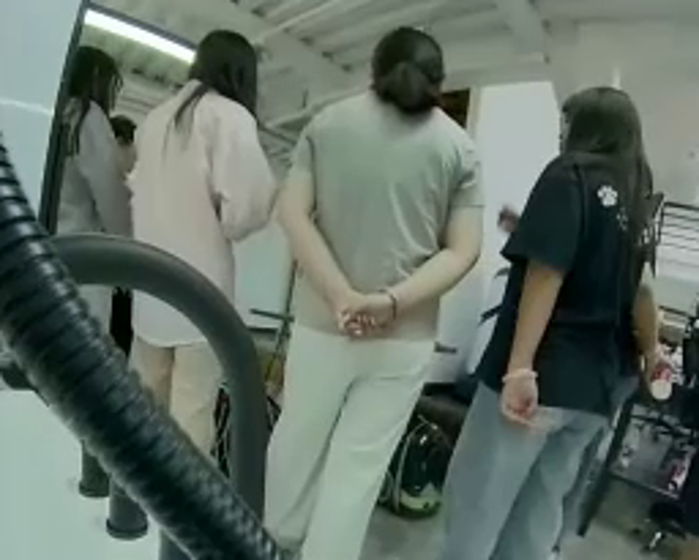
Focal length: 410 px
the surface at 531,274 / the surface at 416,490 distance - 115 cm.
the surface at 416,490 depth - 157 cm.
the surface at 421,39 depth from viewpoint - 94 cm.
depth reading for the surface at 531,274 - 84 cm.
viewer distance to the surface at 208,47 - 107 cm.
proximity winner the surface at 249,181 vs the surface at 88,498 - The surface at 88,498.
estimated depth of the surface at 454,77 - 300 cm.
